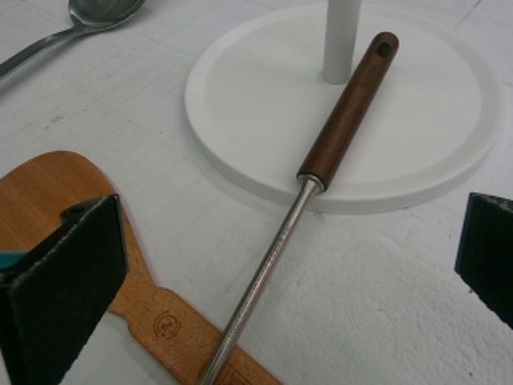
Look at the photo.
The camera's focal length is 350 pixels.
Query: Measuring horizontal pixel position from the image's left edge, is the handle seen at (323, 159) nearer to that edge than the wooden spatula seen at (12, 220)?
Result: no
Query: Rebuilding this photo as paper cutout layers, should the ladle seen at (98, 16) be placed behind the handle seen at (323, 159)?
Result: yes
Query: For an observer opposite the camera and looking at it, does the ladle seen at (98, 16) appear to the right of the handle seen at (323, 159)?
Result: yes
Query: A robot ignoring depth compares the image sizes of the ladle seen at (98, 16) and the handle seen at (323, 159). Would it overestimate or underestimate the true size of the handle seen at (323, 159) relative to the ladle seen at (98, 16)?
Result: overestimate
